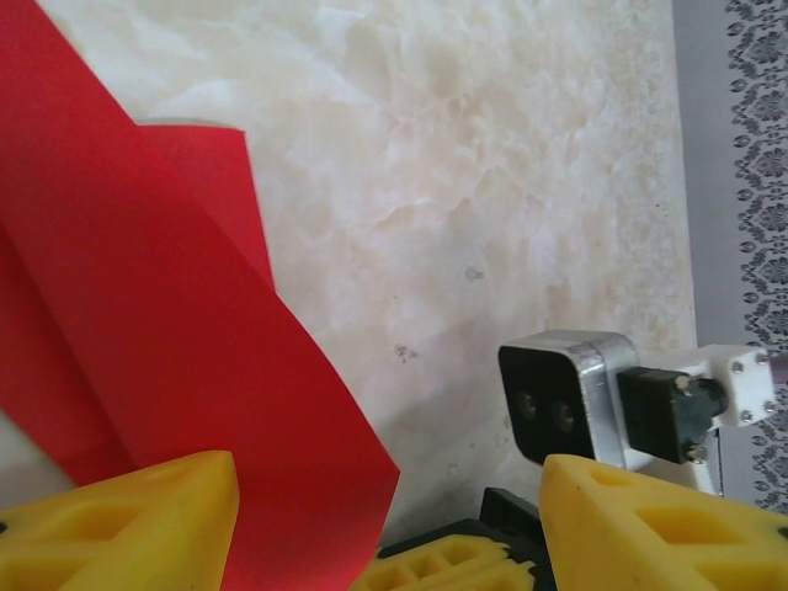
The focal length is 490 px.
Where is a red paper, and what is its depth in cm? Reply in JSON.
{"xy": [195, 360], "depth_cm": 9.2}
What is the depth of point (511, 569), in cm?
12.2
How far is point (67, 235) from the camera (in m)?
0.086
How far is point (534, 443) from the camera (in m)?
0.155
